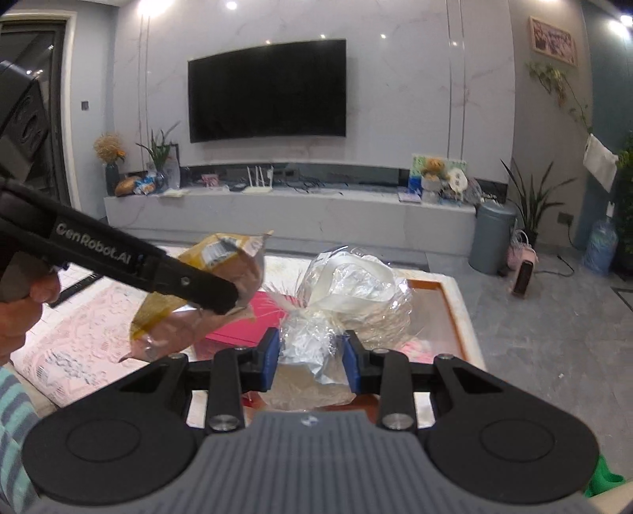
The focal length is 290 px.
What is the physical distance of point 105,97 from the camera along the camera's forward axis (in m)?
1.878

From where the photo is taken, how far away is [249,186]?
6.500 ft

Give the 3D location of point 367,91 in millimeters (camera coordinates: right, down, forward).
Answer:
(322, -1071, 1577)

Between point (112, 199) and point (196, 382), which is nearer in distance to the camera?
point (196, 382)

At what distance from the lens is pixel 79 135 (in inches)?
70.35

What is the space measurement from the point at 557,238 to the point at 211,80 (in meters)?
2.723

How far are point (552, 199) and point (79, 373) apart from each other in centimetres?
244.4

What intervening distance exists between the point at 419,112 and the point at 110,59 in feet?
8.818

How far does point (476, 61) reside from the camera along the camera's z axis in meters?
1.304

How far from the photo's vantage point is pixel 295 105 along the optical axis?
163.8 cm

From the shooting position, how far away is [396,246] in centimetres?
175.7

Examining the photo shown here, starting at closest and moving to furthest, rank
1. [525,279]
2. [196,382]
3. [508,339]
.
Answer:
1. [196,382]
2. [508,339]
3. [525,279]

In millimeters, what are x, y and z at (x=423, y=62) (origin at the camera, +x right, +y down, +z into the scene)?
(664, -1244, 1402)

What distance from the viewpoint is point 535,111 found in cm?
132.8

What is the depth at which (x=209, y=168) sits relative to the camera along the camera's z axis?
2.085 m

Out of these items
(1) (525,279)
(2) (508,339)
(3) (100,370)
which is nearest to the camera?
(3) (100,370)

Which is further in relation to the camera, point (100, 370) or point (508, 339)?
point (508, 339)

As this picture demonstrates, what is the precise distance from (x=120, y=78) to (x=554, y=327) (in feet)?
11.561

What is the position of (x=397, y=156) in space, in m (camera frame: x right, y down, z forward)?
(0.518, -0.692, 1.727)

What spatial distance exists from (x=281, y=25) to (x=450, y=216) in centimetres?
163.0

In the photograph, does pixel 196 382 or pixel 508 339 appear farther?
pixel 508 339

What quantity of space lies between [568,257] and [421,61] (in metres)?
1.742

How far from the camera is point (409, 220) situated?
5.469 feet
